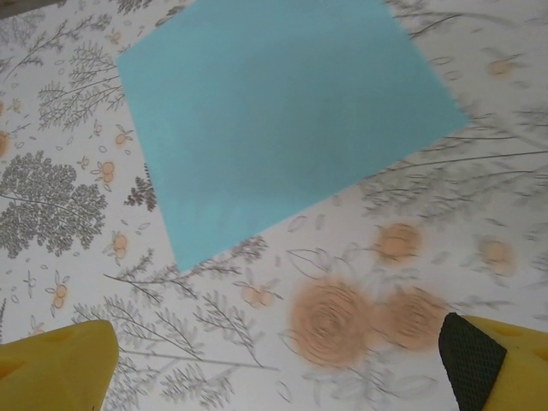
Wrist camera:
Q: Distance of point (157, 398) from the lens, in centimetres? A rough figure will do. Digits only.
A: 20
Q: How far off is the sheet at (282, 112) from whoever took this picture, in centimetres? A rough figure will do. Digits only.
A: 21
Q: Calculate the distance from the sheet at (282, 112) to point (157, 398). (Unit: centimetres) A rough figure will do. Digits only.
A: 19
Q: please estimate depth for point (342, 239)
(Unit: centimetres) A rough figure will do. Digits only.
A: 19
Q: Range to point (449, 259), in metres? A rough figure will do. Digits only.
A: 0.17
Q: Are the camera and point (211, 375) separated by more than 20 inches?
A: no
